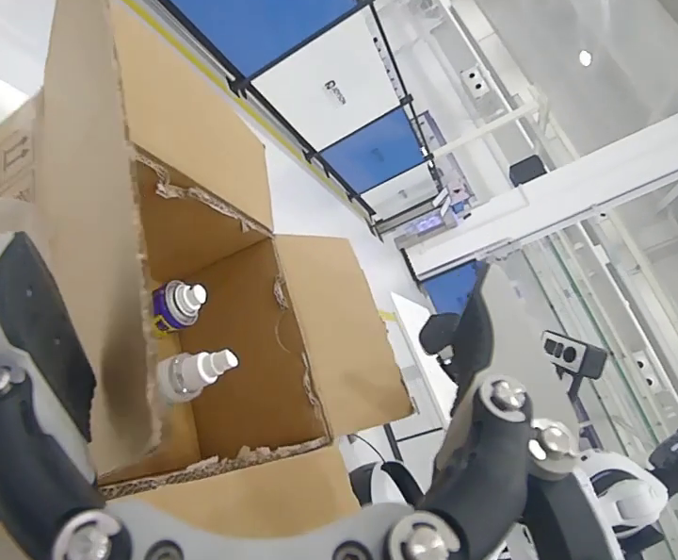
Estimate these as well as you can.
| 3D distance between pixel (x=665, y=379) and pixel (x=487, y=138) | 4.93 m |
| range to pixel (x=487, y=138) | 8.20 m |
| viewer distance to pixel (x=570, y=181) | 7.10 m |
